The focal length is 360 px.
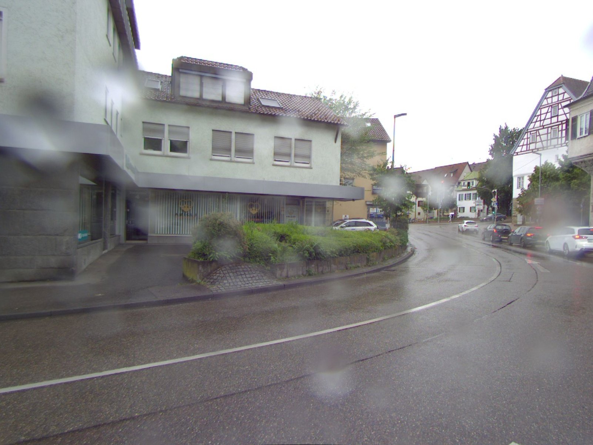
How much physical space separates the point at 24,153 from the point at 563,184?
40315 millimetres

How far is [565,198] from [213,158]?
104 ft

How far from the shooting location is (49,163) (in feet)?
28.5

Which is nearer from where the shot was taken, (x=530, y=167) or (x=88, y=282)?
(x=88, y=282)

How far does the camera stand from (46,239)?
868cm

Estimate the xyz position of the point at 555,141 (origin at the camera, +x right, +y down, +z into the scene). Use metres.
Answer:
(34.23, -10.24, 47.57)

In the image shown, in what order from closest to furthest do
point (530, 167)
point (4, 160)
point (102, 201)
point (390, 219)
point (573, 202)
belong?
point (4, 160)
point (102, 201)
point (390, 219)
point (573, 202)
point (530, 167)

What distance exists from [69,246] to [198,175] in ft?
30.5

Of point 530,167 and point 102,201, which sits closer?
point 102,201

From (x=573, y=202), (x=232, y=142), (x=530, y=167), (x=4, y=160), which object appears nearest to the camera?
(x=4, y=160)

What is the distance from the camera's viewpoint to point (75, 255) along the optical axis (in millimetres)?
9369

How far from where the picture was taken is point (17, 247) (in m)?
8.48

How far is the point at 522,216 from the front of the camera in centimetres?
5131

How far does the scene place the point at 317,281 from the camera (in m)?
11.0

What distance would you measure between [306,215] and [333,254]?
41.1 ft

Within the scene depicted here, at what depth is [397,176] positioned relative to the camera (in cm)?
1870

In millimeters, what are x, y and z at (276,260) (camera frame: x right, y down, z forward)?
(-550, 1024, 10270)

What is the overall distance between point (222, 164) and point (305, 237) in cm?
914

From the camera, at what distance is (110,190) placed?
17156mm

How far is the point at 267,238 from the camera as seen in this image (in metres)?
10.8

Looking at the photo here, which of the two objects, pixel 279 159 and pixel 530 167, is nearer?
pixel 279 159

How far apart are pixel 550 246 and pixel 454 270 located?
11.4 m

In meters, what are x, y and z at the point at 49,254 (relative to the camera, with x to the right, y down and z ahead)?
(-5.76, 0.71, 8.66)
